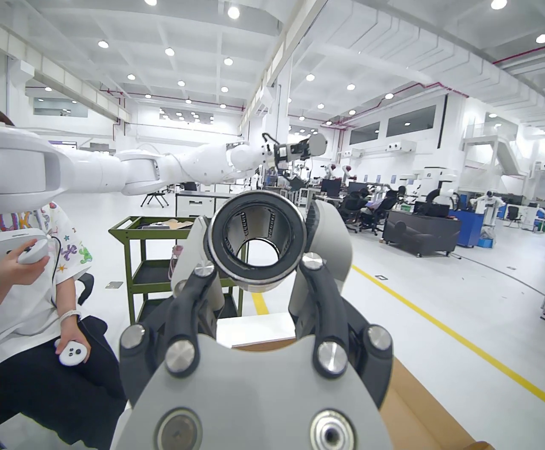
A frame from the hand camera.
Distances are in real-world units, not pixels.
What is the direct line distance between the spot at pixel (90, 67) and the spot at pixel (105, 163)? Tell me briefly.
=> ~697 centimeters
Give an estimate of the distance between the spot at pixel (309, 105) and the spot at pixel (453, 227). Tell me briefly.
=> That's roughly 506 centimeters.
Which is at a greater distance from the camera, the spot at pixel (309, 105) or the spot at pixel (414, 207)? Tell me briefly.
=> I think the spot at pixel (309, 105).
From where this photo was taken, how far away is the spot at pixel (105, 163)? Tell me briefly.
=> I'd say 43 centimeters.
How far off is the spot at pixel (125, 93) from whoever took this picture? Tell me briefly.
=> Its depth is about 603 centimeters.
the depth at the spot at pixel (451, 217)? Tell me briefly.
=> I'd estimate 293 centimeters.
